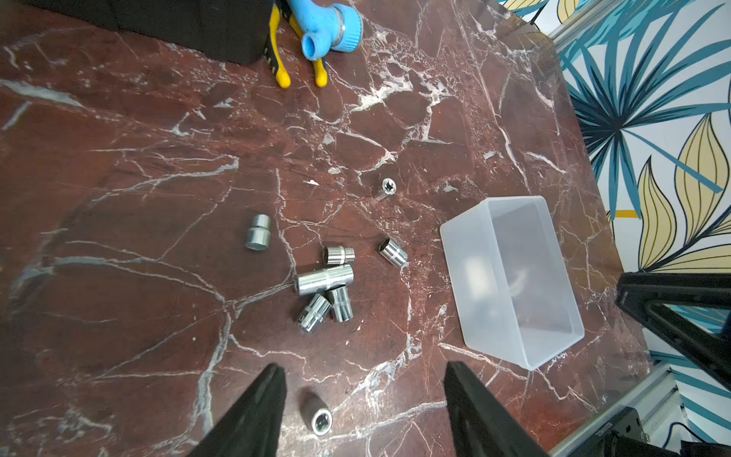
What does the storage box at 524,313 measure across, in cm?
12.6 cm
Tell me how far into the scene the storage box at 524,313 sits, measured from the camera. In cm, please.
31.4 cm
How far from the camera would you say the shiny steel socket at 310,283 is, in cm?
20.2 cm
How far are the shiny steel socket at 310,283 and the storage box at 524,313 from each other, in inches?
10.6 in
